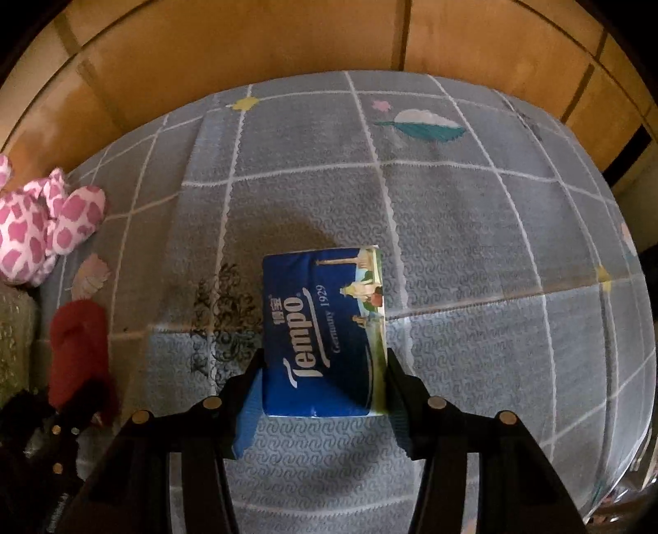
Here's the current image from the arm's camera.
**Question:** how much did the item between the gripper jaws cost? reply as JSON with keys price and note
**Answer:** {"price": null, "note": "can't tell the cost from a photo"}

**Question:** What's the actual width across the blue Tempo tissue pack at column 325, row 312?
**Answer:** 0.050 m

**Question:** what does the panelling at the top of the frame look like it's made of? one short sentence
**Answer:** It looks like it's made of wood.

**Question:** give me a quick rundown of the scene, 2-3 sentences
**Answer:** A black two-jaw gripper is positioned around a blue Tempo pack lying on a grey quilted cover with white stitched lines. A pink and white heart-patterned item and a red object are off to the left. Orange-brown wooden panels run along the top.

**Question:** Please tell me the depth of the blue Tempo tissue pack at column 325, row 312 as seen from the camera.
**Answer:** 0.101 m

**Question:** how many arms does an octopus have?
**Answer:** eight arms

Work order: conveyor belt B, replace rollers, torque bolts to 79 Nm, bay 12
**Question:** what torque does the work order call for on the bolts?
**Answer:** 79 Nm

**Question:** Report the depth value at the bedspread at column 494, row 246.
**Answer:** 0.136 m

